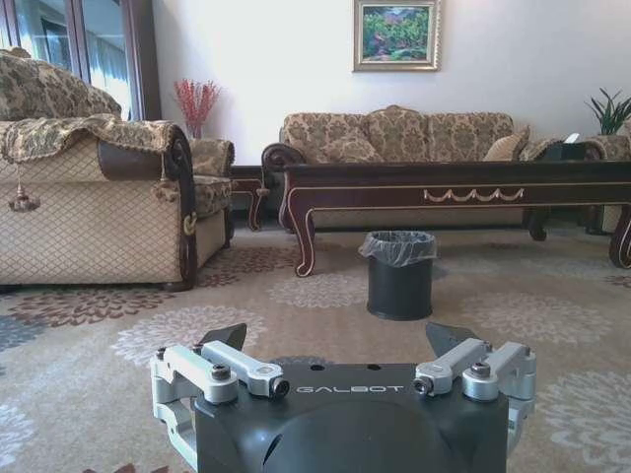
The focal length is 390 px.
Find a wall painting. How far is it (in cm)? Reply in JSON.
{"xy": [396, 36], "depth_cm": 350.8}
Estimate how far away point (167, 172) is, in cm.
138.3
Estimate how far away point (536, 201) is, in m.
1.75
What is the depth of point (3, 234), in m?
1.47
